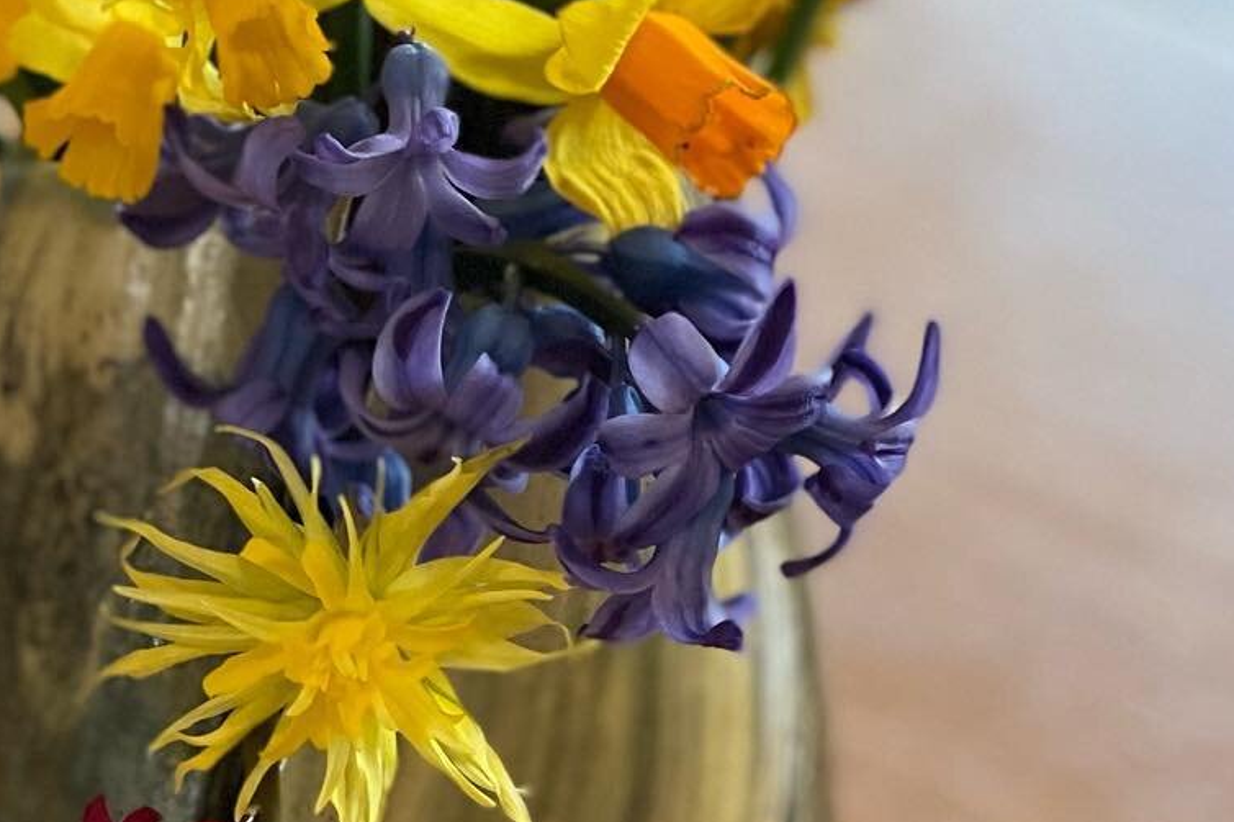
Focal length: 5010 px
In reality, the yellow daffodil @ (334,639) is 5.0 centimeters wide.
The distance from the camera to the yellow daffodil @ (334,639) is 58.6 centimeters.
